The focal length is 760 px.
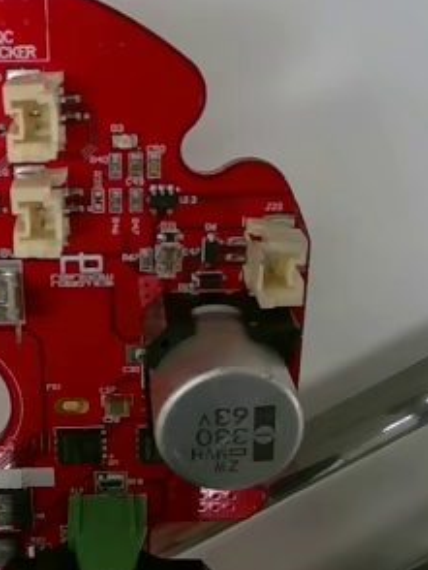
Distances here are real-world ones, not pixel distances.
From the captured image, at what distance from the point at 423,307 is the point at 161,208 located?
0.257 feet

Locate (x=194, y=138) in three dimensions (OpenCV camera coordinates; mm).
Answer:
(-3, -26, 133)

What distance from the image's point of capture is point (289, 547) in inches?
5.94

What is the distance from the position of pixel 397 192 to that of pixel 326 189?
0.015 metres

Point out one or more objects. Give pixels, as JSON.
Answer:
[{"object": "round red circuit board", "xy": [80, 311]}, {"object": "green connector", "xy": [105, 534]}]

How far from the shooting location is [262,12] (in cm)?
12.7

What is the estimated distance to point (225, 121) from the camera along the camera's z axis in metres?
0.133

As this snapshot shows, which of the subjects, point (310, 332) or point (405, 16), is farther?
point (310, 332)

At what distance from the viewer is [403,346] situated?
0.164m

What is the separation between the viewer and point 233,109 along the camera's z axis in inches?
5.22

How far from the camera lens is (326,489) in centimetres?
15.7

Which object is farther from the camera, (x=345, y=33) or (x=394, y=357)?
(x=394, y=357)

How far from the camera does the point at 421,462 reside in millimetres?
156

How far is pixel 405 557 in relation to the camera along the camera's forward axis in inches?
5.74

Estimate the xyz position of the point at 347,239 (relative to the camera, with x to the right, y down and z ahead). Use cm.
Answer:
(2.5, -0.9, 15.0)
